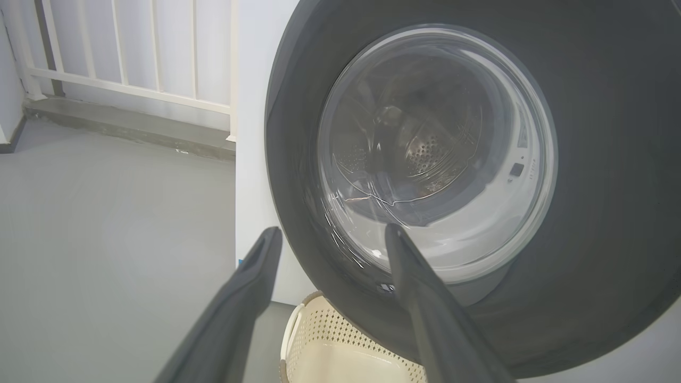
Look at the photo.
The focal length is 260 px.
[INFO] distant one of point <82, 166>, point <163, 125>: point <163, 125>
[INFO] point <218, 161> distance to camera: 1161 millimeters
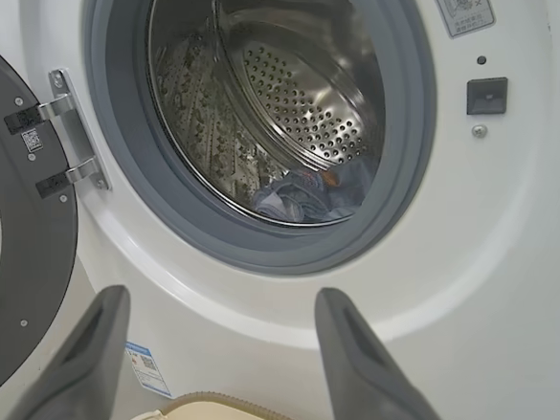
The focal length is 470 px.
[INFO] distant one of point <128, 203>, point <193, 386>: point <193, 386>
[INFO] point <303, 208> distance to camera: 601 millimeters
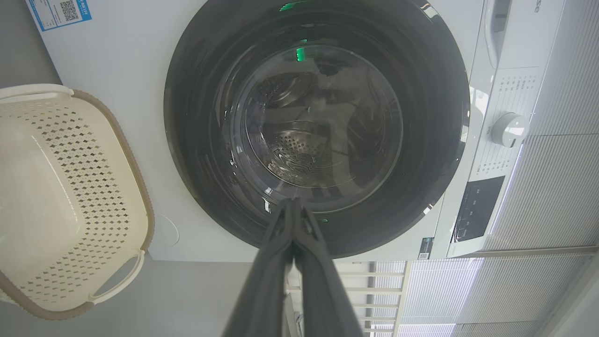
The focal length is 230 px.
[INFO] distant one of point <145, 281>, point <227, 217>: point <145, 281>
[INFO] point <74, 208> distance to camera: 407 millimeters
